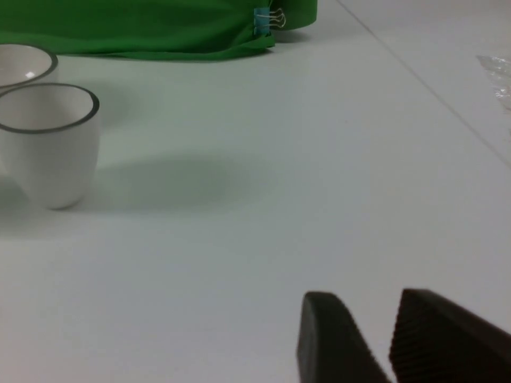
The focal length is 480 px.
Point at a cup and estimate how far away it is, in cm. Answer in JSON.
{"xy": [41, 116], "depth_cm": 37.6}
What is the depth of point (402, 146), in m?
0.465
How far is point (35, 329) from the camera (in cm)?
28.5
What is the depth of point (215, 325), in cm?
28.9
